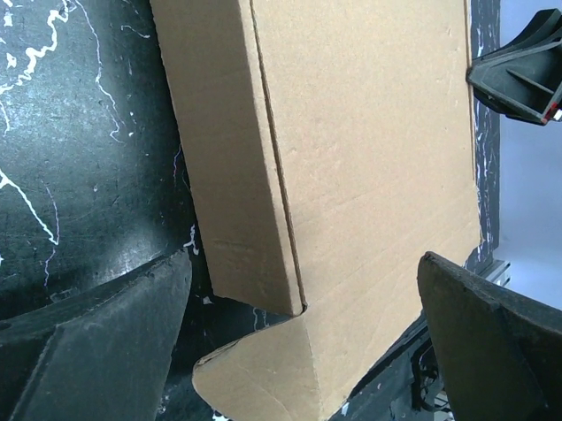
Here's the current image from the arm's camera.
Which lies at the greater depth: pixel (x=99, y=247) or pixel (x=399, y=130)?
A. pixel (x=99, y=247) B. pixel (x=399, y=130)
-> B. pixel (x=399, y=130)
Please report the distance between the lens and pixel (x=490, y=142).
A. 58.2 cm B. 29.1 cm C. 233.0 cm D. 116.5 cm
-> A. 58.2 cm
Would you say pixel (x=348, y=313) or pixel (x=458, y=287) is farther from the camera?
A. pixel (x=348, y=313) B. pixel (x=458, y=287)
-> A. pixel (x=348, y=313)
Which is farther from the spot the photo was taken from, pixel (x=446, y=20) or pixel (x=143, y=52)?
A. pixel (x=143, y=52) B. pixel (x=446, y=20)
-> B. pixel (x=446, y=20)
